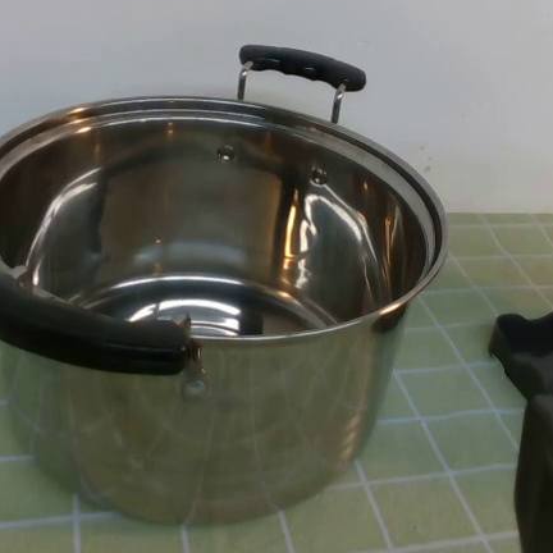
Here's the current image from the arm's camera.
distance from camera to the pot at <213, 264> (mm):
531
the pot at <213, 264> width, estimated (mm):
238
